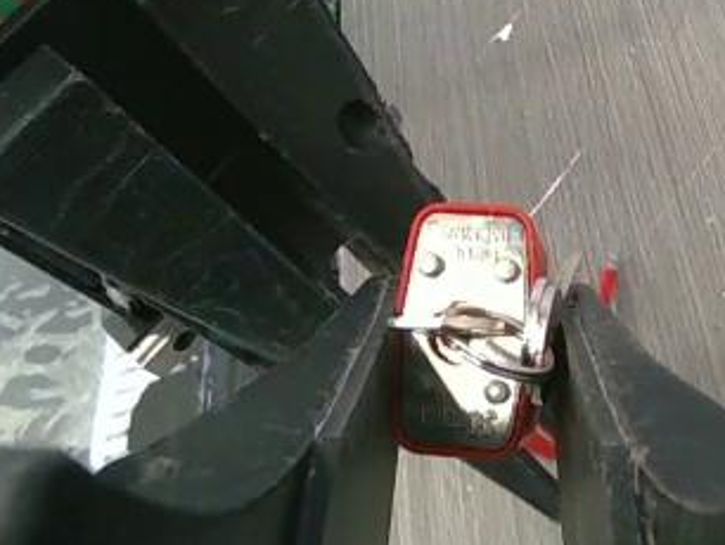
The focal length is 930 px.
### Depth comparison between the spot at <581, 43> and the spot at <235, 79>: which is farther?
the spot at <581, 43>

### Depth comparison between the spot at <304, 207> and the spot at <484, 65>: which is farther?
the spot at <484, 65>

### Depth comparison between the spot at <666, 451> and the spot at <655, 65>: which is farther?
the spot at <655, 65>

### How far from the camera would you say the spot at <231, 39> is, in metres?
0.140 m

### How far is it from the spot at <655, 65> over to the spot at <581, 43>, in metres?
0.044 m

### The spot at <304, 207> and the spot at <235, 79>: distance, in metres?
0.030 m

